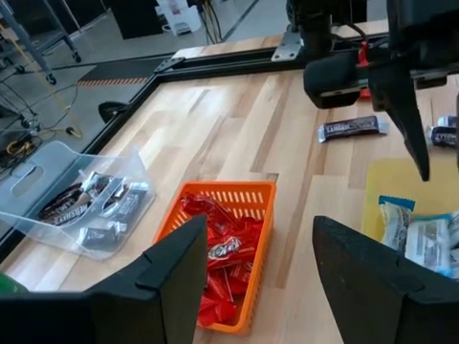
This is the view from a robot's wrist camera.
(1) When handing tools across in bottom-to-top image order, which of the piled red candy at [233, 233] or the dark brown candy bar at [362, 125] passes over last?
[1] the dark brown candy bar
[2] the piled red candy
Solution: [1] the dark brown candy bar
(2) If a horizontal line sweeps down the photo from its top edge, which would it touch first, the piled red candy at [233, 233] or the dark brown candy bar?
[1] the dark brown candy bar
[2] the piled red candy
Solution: [1] the dark brown candy bar
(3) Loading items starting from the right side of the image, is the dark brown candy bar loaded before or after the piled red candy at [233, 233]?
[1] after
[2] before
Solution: [2] before
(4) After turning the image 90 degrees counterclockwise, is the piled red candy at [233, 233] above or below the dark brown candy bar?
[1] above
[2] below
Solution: [2] below
